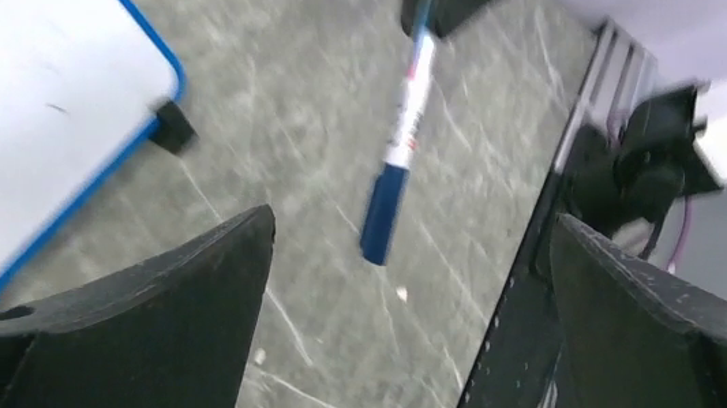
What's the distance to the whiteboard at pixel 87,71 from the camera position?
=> 284 mm
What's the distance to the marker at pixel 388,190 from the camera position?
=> 217 mm
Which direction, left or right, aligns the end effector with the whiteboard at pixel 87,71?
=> left
